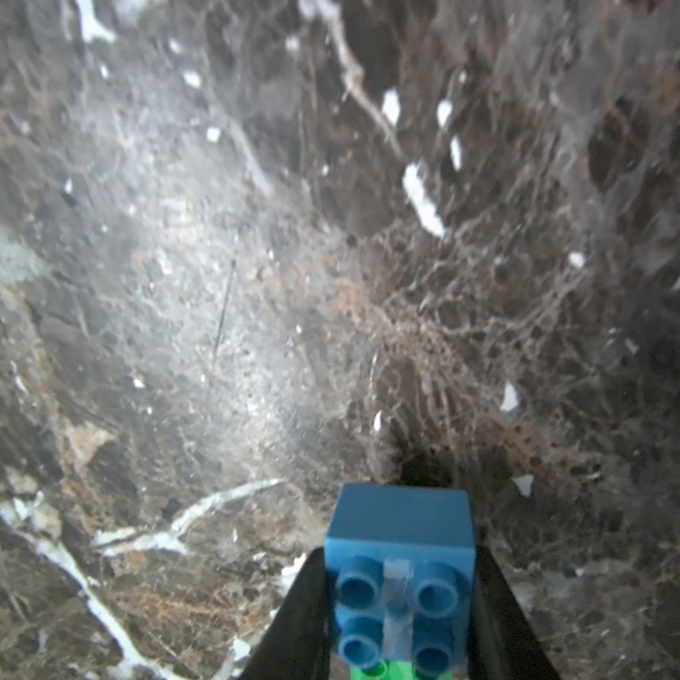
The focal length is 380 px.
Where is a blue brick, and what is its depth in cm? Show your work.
Position in the image: (399, 536)
Endpoints: (328, 575), (471, 585)
Apparent size = √((471 − 328)² + (585 − 575)²) = 143 px
Actual size ≈ 3.1 cm
Depth = focal length × actual size / apparent size = 380 × 3.1 / 143 = 8.2 cm
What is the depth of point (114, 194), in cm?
10.2
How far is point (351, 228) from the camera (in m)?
0.103
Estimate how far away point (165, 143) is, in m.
0.099
